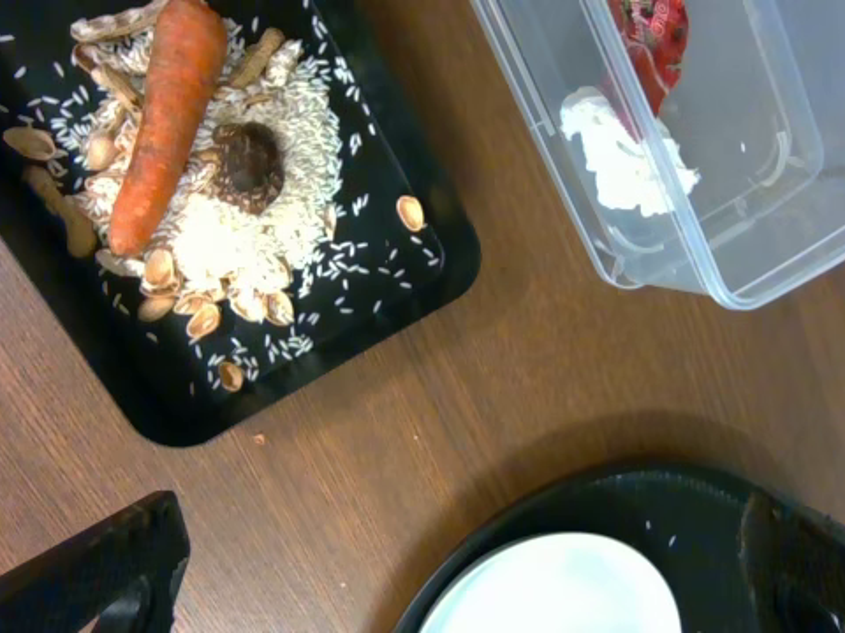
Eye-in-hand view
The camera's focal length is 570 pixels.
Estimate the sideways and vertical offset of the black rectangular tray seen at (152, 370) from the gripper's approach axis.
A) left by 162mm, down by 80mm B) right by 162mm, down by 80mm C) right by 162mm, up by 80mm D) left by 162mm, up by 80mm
A
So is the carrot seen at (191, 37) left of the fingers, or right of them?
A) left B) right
A
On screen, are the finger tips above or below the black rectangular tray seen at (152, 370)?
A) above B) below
B
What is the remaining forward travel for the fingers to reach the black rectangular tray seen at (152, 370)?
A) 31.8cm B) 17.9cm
B
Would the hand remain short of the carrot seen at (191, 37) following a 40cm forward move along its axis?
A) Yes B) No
B
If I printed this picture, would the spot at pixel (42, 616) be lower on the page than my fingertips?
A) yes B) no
A
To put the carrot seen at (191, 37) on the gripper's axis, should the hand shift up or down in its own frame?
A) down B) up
B
